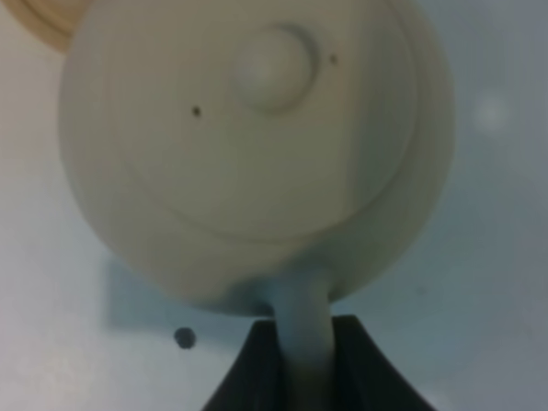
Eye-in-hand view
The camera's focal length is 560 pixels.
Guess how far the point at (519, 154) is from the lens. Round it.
18 cm
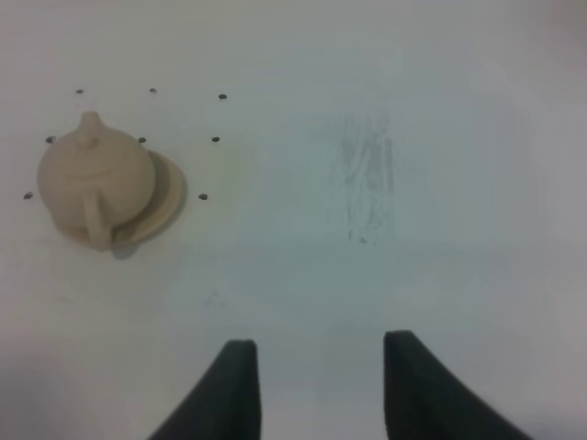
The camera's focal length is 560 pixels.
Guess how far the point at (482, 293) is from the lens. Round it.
41 cm
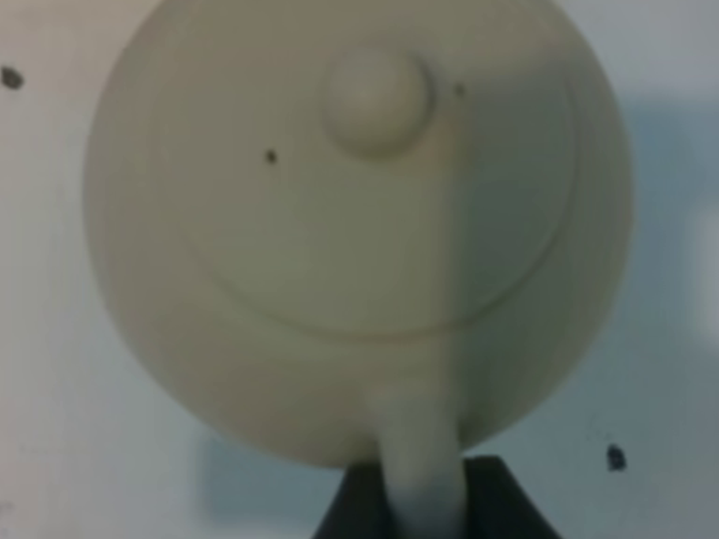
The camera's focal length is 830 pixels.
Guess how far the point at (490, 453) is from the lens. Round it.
23 cm
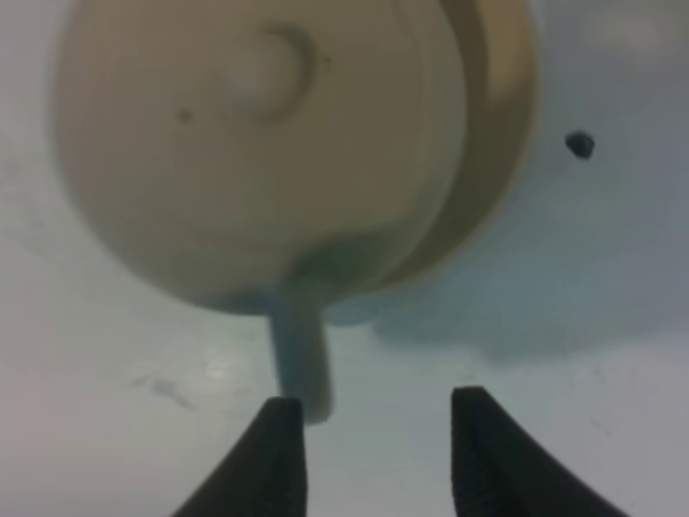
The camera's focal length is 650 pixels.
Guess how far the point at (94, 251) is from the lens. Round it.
19 cm
